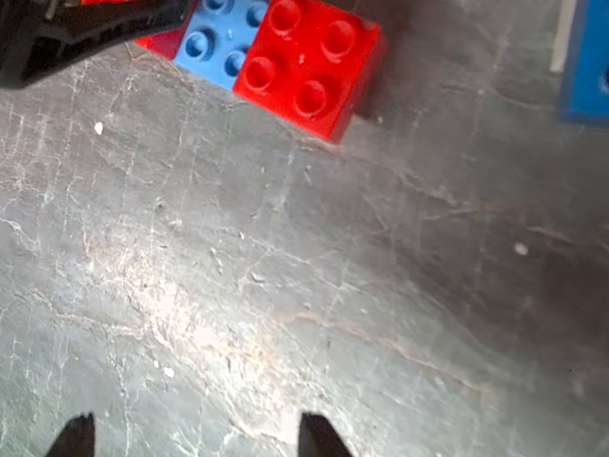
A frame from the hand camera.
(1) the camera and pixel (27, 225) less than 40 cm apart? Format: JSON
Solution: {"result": true}
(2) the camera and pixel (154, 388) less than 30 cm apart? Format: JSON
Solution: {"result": true}
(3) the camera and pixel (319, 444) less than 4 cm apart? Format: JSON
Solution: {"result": false}
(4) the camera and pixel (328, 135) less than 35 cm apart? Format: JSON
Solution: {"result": true}
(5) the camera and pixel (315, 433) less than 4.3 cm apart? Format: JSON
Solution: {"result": false}
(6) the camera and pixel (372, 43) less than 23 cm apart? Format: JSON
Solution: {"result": true}
